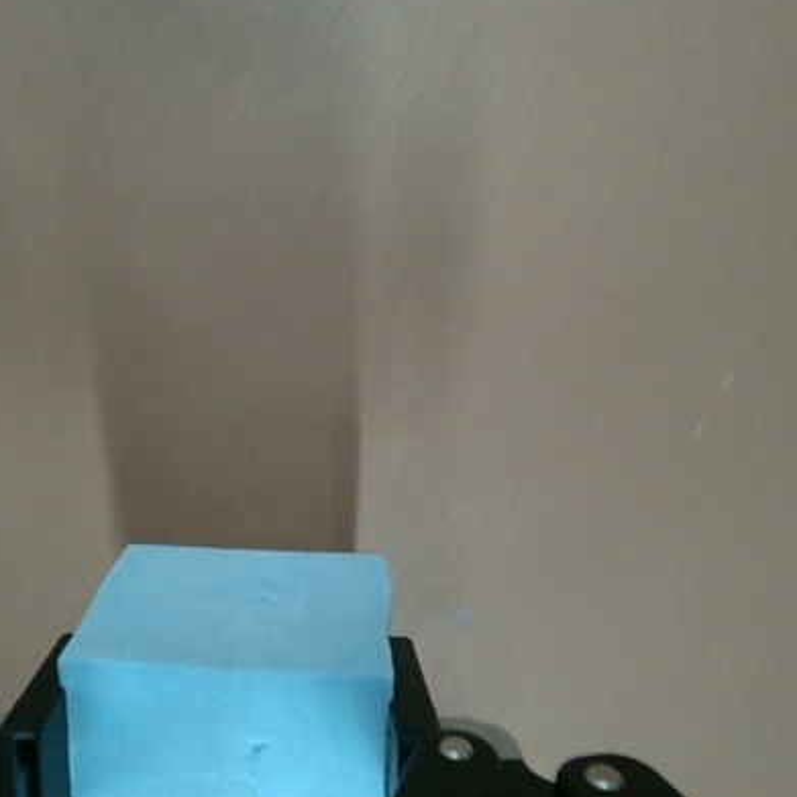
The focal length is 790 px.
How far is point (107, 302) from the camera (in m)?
0.213
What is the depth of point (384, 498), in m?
0.221
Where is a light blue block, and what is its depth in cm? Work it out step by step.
Location: (225, 673)
Opposite edges: (71, 715), (389, 722)
Apparent size = √((389 - 71)² + (722 - 715)²) = 318 px
Physical size ≈ 5.3 cm
Depth = focal length × physical size / apparent size = 790 × 5.3 / 318 = 13.2 cm
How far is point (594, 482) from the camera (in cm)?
21.8
